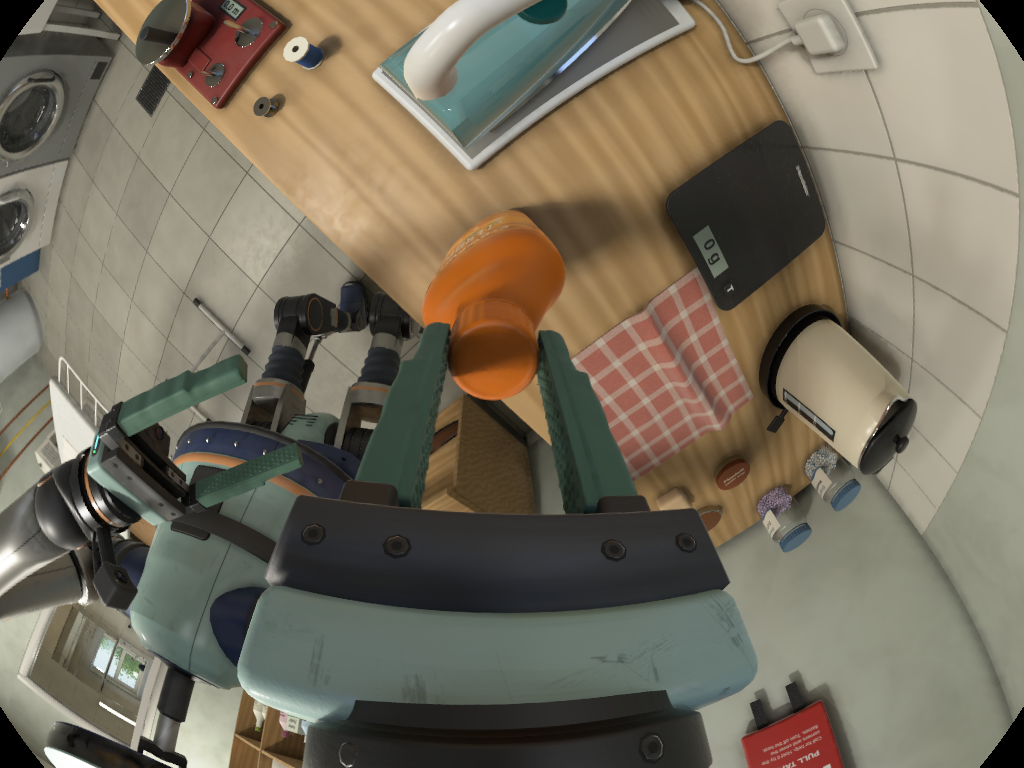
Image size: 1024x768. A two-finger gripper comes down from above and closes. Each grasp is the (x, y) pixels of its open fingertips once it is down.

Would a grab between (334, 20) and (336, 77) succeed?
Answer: No

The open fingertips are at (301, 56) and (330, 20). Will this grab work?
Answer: No

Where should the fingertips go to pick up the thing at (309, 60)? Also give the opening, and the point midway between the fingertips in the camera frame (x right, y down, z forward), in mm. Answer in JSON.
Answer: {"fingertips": [[295, 74], [323, 38]], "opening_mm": 48, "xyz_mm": [-204, -329, 218]}

